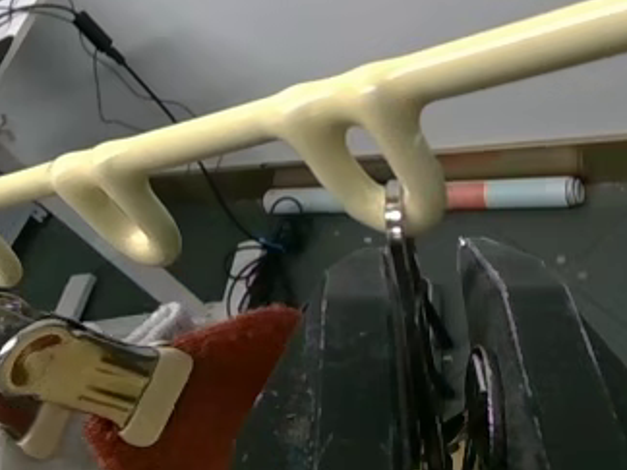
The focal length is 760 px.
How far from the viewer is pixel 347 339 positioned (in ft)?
0.242

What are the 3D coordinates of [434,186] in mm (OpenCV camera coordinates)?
(15, -6, 92)

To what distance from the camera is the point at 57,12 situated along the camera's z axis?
107.5 centimetres

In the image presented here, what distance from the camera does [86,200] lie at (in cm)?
11.9

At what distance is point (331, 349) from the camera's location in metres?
0.073

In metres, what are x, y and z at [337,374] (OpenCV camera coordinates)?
(0.002, 0.013, 0.070)

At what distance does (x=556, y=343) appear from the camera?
0.236 ft

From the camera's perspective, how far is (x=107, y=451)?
0.442 feet

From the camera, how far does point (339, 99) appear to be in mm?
90

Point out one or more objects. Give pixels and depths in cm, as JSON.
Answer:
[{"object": "clip", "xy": [409, 310], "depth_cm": 7.9}]

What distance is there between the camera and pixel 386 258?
0.088 meters
